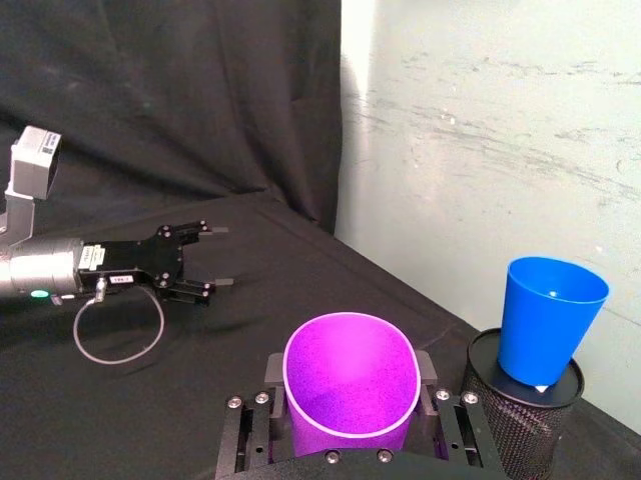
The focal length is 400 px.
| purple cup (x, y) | (351, 395) |
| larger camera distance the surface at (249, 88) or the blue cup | surface at (249, 88) |
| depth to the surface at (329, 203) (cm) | 99 |
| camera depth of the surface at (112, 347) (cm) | 46 |
